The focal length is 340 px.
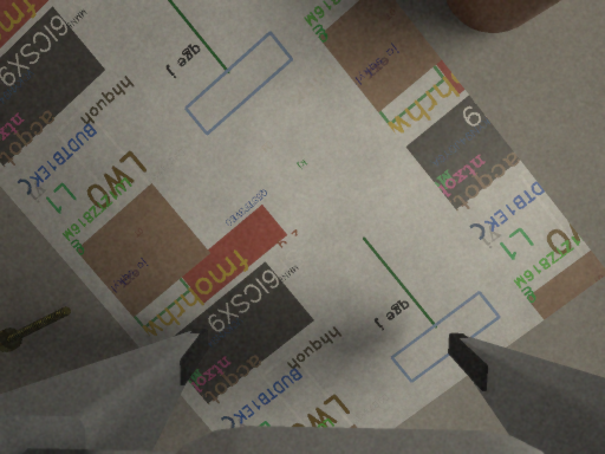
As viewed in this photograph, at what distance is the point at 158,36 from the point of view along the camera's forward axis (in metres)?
0.17

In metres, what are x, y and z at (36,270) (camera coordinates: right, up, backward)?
(-0.141, -0.023, -0.182)

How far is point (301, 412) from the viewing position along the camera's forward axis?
0.18 metres

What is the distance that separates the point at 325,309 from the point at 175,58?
145mm

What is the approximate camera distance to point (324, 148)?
6.66 inches

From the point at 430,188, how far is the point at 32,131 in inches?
7.99

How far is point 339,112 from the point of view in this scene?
0.17 meters

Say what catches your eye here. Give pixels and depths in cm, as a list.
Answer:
- bolt (17,336): 17.7 cm

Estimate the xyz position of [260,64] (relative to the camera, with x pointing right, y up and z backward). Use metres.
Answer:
(-0.020, 0.079, -0.167)

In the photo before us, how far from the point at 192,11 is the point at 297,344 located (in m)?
0.17

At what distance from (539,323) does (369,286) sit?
0.285 ft

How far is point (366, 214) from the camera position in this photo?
17.1 centimetres

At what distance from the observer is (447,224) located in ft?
0.56

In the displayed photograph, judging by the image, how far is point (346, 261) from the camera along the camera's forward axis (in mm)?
174

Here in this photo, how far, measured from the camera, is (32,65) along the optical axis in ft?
0.56
